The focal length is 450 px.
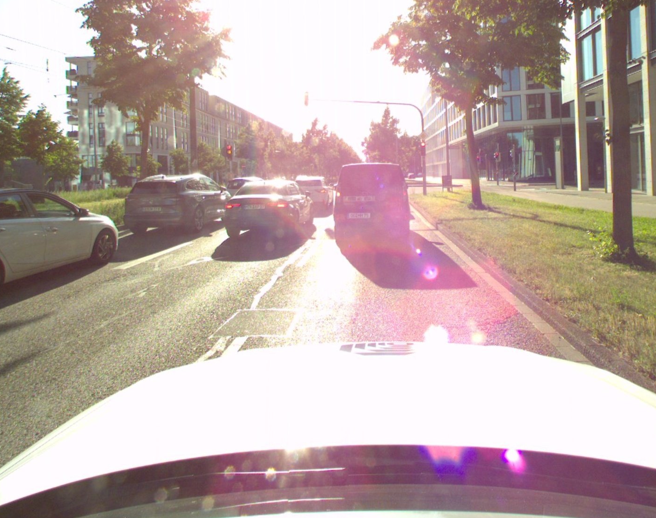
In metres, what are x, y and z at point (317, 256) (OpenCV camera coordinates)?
(-0.17, -0.07, 8.63)

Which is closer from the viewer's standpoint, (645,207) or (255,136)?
(645,207)

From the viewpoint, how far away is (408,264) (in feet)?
24.9

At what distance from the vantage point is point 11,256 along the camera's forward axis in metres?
6.64

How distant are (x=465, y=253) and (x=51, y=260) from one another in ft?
22.3

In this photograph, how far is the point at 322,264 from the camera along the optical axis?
7851mm

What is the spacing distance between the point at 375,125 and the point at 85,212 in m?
64.4

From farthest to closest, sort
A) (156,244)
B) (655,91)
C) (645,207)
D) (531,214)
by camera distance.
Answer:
1. (655,91)
2. (645,207)
3. (531,214)
4. (156,244)

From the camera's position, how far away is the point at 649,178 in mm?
22064

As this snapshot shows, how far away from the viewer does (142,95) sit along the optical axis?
49.3 feet

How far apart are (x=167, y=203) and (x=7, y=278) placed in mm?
5699

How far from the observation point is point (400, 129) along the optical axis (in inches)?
2736

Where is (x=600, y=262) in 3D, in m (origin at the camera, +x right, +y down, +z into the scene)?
(4.10, 0.08, 6.60)

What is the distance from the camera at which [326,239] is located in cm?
1081

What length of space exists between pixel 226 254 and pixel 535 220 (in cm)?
821

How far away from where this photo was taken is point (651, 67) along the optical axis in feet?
67.7

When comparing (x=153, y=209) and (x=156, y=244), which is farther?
(x=153, y=209)

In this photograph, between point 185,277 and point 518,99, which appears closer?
point 185,277

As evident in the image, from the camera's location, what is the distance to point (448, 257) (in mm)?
8156

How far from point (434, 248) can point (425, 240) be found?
132cm

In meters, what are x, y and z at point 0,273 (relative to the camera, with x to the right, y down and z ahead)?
(-4.26, 0.12, 6.55)

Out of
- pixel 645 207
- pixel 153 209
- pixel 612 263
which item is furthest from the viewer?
pixel 645 207

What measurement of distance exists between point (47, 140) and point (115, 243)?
22566mm
